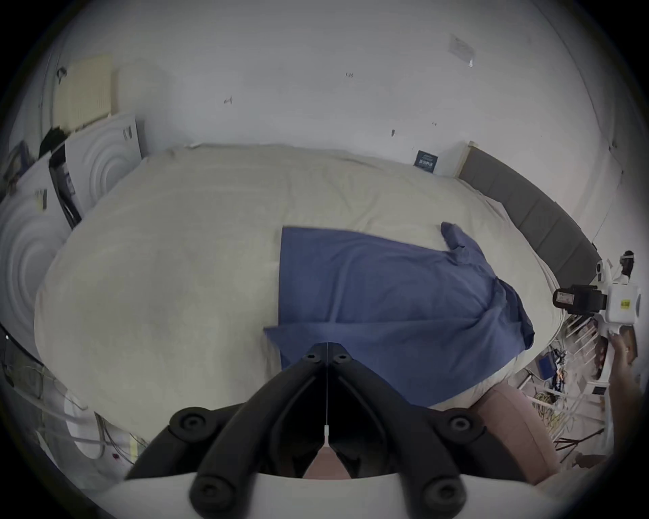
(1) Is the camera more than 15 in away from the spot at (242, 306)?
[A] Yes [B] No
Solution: [B] No
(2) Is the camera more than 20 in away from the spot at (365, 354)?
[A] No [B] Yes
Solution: [A] No
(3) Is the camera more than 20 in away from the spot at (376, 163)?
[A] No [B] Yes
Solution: [B] Yes
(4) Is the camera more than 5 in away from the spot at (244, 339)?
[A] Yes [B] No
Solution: [A] Yes
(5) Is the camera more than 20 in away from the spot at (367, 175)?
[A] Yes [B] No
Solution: [A] Yes
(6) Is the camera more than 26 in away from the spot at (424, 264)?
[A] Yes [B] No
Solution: [B] No
